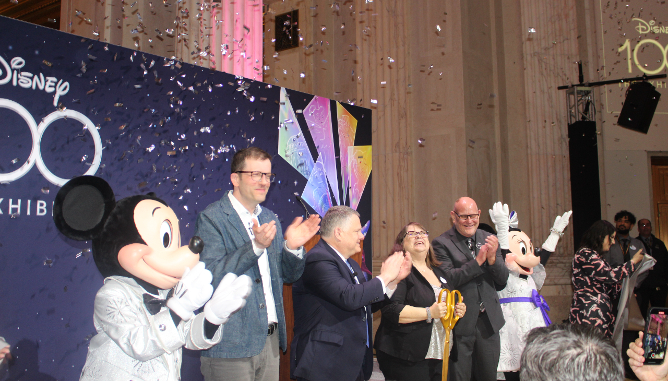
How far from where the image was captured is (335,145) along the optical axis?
12.9 ft

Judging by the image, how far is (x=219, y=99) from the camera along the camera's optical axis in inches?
124

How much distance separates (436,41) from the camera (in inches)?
266

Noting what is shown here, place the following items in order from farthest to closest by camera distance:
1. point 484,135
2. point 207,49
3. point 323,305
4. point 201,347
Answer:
1. point 484,135
2. point 207,49
3. point 323,305
4. point 201,347

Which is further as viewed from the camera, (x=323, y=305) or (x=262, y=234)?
(x=323, y=305)

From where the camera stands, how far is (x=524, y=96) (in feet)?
23.4

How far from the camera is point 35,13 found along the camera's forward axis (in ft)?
29.2

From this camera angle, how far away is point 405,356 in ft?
10.0

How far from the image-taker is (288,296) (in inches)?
133

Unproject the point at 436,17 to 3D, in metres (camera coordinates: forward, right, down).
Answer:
(6.79, 1.45, -2.45)

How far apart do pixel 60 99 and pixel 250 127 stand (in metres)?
1.20

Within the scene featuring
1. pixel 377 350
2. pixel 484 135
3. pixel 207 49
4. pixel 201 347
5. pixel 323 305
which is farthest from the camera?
pixel 484 135

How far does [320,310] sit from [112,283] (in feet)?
3.74

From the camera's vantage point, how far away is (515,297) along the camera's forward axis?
149 inches

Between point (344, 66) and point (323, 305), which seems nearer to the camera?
point (323, 305)

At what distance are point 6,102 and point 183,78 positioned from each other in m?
0.98

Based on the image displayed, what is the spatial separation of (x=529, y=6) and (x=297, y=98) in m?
5.17

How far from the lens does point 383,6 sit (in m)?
6.97

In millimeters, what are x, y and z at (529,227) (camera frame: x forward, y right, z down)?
(6863, 2800, 527)

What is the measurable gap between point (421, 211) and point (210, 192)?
4203mm

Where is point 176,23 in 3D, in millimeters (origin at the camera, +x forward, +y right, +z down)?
(4270, -1402, -1490)

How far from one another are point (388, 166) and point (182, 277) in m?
5.05

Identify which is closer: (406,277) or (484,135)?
(406,277)
